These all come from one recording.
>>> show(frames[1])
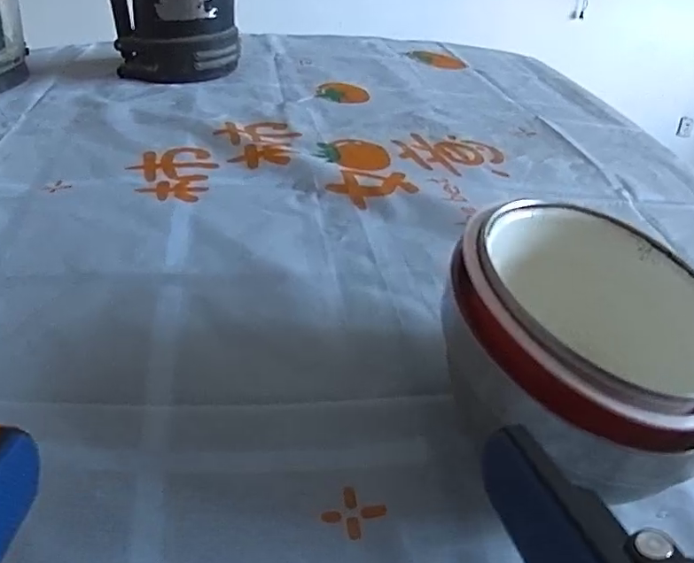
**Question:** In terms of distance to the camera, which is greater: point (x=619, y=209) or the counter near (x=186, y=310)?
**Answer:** Point (x=619, y=209)

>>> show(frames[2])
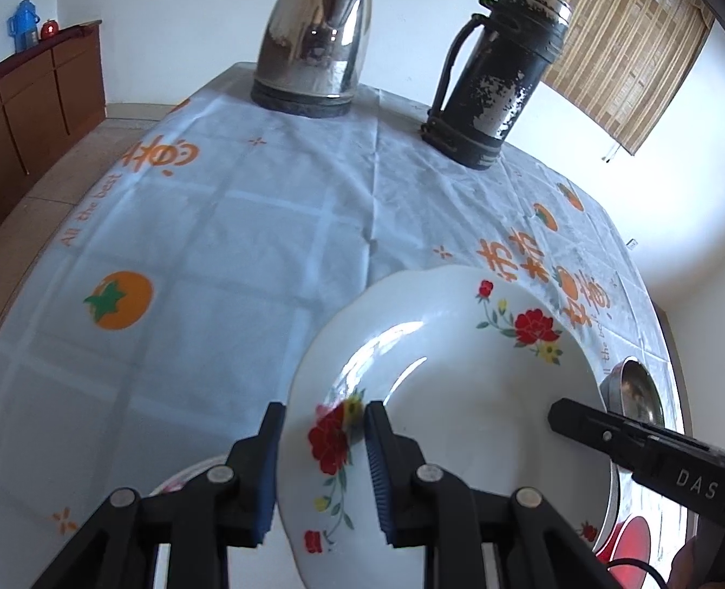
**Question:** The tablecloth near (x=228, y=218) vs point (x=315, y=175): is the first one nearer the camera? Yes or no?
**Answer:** Yes

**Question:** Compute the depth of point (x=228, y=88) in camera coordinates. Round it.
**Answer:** Around 43 cm

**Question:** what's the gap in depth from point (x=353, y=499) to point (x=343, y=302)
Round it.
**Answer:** Around 16 cm

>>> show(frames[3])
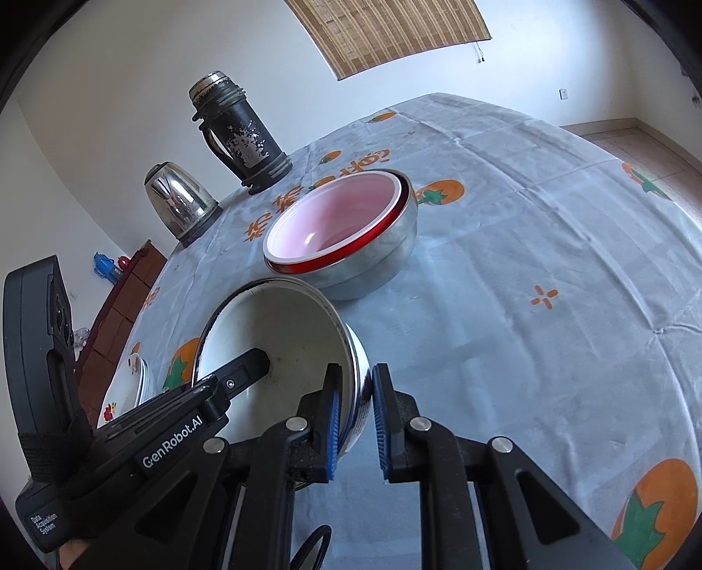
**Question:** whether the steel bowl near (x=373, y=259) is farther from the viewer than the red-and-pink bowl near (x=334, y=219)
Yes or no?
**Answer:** No

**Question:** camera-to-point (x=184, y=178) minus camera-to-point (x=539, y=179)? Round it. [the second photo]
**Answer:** Around -30 cm

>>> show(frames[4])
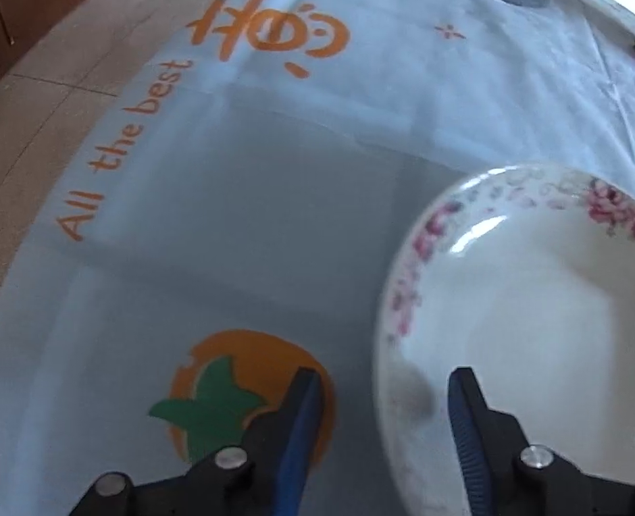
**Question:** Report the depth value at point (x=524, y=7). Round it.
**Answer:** Around 28 cm

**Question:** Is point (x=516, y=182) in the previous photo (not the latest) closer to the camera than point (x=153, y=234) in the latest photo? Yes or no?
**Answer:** No

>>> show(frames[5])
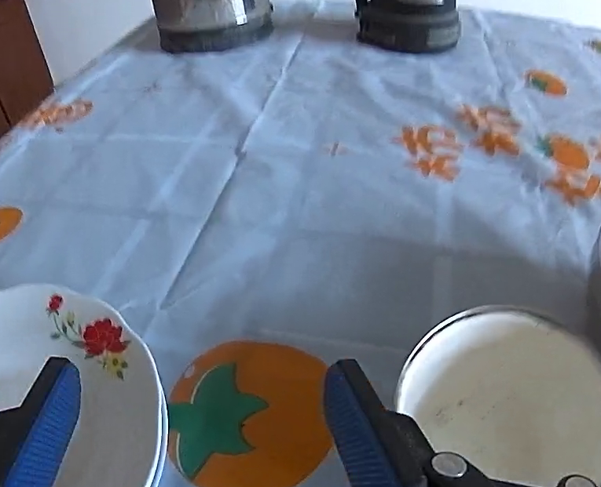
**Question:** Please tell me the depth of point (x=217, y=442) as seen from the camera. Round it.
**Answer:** Around 22 cm

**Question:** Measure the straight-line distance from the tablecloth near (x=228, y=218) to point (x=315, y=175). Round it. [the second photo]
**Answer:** Around 12 cm

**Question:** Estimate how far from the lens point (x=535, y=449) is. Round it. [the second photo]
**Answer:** Around 15 cm

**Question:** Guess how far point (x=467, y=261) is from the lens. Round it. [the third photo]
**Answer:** Around 19 cm

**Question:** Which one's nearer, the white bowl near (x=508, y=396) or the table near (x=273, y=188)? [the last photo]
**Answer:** The white bowl

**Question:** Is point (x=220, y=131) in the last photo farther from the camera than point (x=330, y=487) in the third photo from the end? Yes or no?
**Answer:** Yes

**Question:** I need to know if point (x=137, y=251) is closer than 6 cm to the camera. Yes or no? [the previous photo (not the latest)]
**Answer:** No

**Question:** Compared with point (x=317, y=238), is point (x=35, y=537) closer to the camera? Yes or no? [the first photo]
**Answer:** Yes

